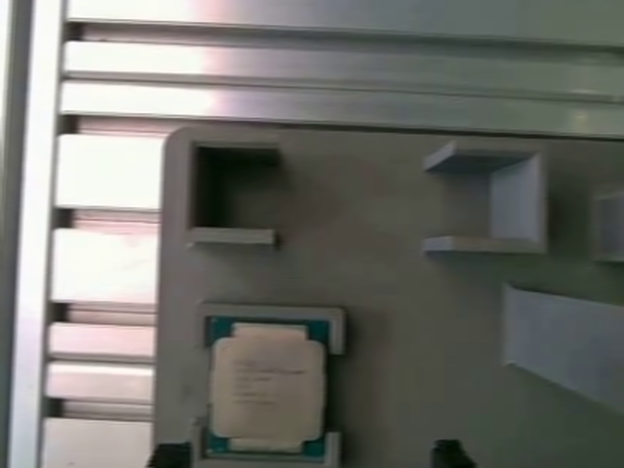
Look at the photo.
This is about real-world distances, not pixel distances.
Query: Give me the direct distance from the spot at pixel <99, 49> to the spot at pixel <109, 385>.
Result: 142 mm.
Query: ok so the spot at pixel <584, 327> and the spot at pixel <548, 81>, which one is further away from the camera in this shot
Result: The spot at pixel <548, 81>.
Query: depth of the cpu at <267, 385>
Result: 224 mm.
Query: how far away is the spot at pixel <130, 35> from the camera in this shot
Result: 249 mm.
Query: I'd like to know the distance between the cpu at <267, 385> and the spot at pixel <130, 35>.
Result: 157 mm.
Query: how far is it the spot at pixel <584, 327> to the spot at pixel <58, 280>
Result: 199 mm.
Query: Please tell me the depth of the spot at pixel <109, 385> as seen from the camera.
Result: 243 mm.
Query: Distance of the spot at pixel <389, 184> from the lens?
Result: 245 mm.
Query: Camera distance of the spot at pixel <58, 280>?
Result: 243 mm.
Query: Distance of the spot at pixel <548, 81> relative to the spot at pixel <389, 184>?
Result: 83 mm.
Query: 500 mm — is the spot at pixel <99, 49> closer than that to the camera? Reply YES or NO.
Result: YES.
